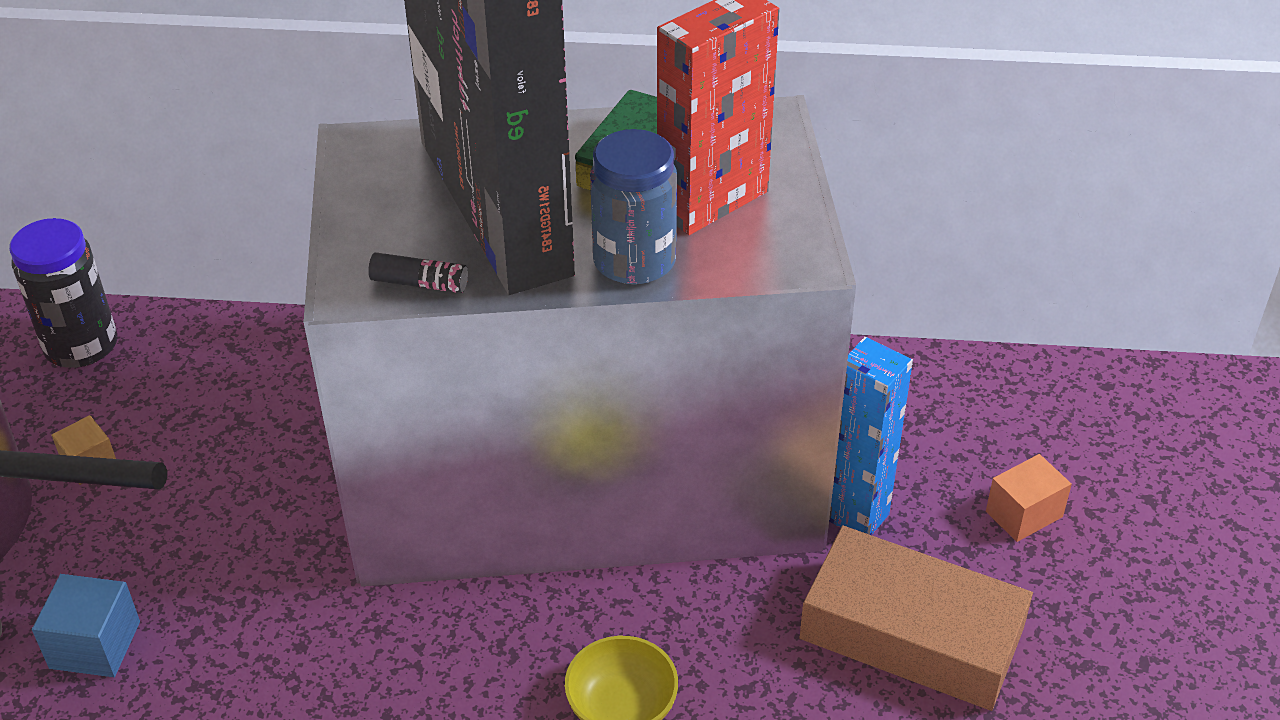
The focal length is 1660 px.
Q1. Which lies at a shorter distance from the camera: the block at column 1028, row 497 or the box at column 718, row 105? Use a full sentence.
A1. Between the box at column 718, row 105 and the block at column 1028, row 497, the nearer to the camera turns out to be the box.

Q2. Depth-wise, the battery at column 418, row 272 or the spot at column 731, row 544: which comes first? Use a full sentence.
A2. Depth-wise, of the battery at column 418, row 272 and the spot at column 731, row 544, the nearer is the battery at column 418, row 272.

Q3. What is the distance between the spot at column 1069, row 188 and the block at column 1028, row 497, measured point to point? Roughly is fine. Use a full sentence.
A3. Going straight from the spot at column 1069, row 188 to the block at column 1028, row 497 covers 57 centimetres.

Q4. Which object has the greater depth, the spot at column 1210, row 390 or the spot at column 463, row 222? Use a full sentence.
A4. Between the spot at column 1210, row 390 and the spot at column 463, row 222, the more distant from the lens is the spot at column 1210, row 390.

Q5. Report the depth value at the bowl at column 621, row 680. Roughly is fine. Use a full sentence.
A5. The bowl at column 621, row 680 sits 134 centimetres from the camera.

